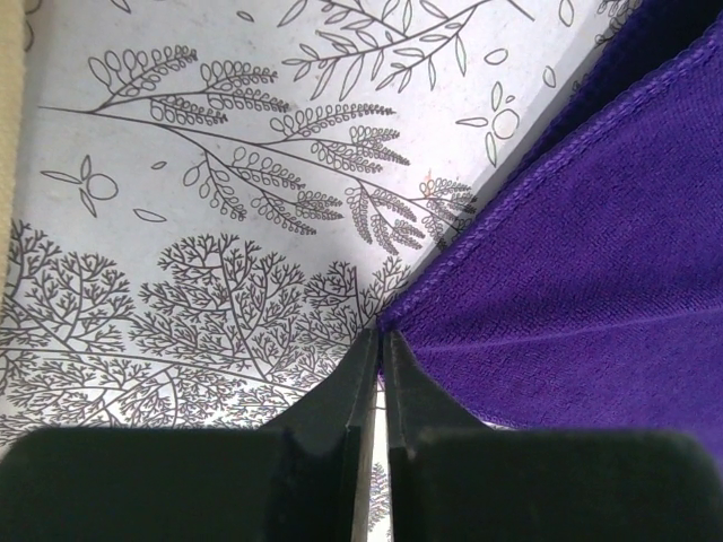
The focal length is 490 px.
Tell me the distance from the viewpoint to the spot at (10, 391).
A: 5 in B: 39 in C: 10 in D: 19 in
A
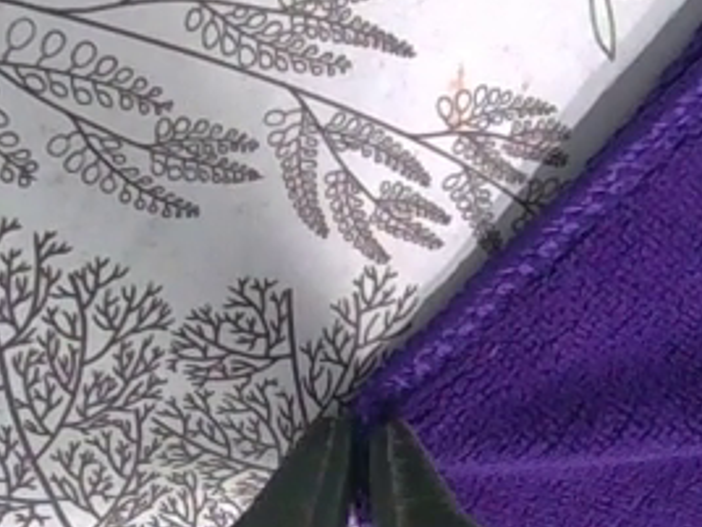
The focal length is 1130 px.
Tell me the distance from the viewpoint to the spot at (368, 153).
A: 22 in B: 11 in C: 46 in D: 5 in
D
